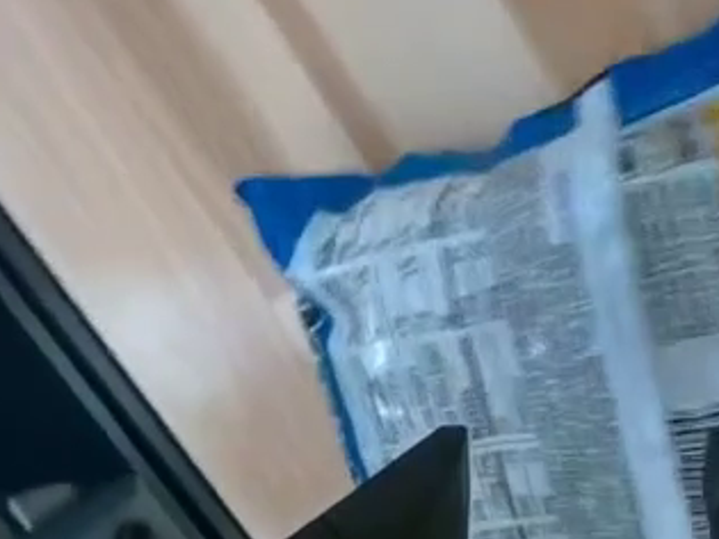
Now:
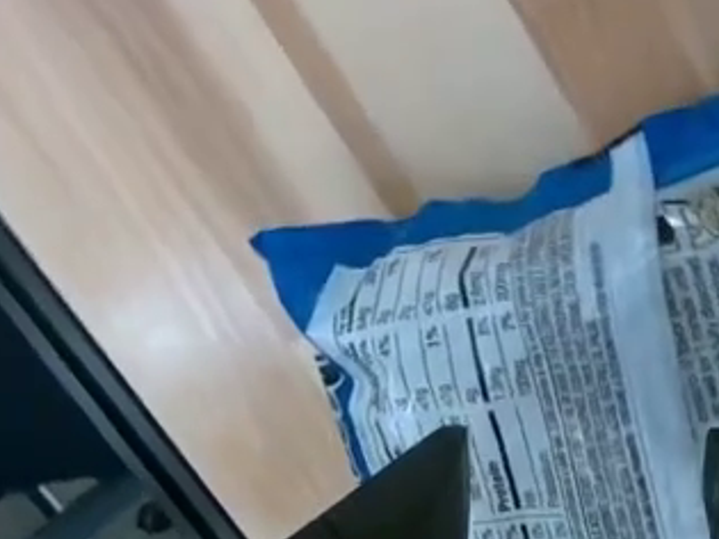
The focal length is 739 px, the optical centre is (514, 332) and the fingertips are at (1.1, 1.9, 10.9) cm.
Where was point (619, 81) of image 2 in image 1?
[585, 36]
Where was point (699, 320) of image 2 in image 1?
[660, 243]
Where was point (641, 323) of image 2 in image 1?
[606, 247]
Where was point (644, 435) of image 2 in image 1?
[609, 355]
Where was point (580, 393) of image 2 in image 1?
[549, 316]
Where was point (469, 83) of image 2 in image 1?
[443, 40]
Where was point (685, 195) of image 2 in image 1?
[647, 128]
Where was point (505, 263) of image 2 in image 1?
[477, 195]
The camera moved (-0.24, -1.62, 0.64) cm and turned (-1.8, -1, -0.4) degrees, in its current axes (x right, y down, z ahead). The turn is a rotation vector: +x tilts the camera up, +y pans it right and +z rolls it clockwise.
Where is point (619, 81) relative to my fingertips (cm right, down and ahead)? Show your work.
Same point in image 1: (585, 36)
Lens distortion: small
With the camera's turn undone = (585, 36) rotated by (1.8, 1, 0.4) degrees = (601, 9)
Parallax in y = 9 - 81 = -72 px
Pixels from centre = 9 - 332 = -323 px
Depth = (focal length * move down - pixels from centre * move ahead) / parallax = (739 * (-1.62) - (-323) * 0.64) / (-72) = (-1197.18 - (-206.72)) / (-72) = -990.46 / (-72) = 13.8 cm
Right of the camera = (x - centre x) * depth / focal length = (619 - 514) * 13.8 / 739 = 2.0 cm
Down from the camera = (y - centre y) * depth / focal length = (81 - 332) * 13.8 / 739 = -4.7 cm
From the fingertips = (right, down, depth) - fingertips = (2.0, -4.7, 13.8) - (1.1, 1.9, 10.9) = (0.9, -6.6, 2.9) cm
Between the fingers? no
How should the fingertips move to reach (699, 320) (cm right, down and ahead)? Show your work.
Same point in image 1: (660, 243)
Lens distortion: small
With the camera's turn undone = (660, 243) rotated by (1.8, 1, 0.4) degrees = (675, 220)
Parallax in y = 220 - 320 = -100 px
Pixels from centre = 220 - 332 = -112 px
Depth = (focal length * move down - pixels from centre * move ahead) / parallax = (739 * (-1.62) - (-112) * 0.64) / (-100) = (-1197.18 - (-71.68)) / (-100) = -1125.5 / (-100) = 11.3 cm
Right of the camera = (x - centre x) * depth / focal length = (699 - 514) * 11.3 / 739 = 2.8 cm
Down from the camera = (y - centre y) * depth / focal length = (320 - 332) * 11.3 / 739 = -0.2 cm
From the fingertips = (right, down, depth) - fingertips = (2.8, -0.2, 11.3) - (1.1, 1.9, 10.9) = (1.7, -2.1, 0.4) cm
Between the fingers? maybe
